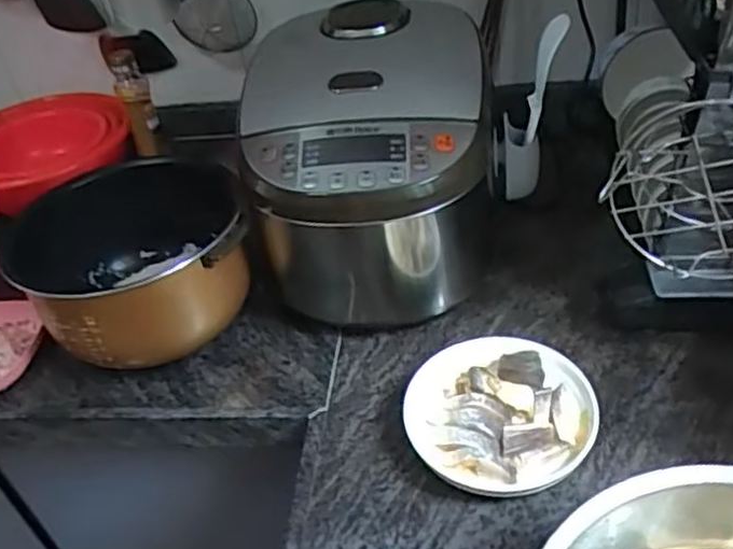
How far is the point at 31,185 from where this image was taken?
3.219ft

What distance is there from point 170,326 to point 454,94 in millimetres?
355

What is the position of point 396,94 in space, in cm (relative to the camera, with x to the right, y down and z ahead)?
(2.9, -17.7, 69.6)

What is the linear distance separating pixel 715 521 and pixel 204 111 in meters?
0.958

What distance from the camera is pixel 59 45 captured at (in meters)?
1.145

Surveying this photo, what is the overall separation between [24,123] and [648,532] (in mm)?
1045

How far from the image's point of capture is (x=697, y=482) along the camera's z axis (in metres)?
0.487

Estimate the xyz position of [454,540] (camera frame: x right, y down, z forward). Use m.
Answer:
(0.072, 0.217, 0.590)

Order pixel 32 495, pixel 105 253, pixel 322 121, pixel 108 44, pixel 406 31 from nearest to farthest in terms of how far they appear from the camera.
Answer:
pixel 322 121, pixel 406 31, pixel 105 253, pixel 32 495, pixel 108 44

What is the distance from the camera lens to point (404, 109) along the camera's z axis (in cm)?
68.2

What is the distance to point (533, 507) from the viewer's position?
603 millimetres

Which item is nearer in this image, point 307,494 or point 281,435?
point 307,494

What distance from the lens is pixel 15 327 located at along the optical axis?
855mm

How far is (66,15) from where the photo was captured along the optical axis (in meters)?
1.087

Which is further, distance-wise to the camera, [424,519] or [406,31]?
[406,31]

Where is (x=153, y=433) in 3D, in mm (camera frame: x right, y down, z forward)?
(-218, 162, 750)

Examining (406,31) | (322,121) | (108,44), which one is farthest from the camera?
(108,44)

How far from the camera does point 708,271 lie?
0.626 meters

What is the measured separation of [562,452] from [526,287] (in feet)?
0.815

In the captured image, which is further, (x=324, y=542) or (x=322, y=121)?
(x=322, y=121)

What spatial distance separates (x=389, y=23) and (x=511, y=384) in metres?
0.400

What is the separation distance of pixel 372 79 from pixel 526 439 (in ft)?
1.222

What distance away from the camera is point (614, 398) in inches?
26.66
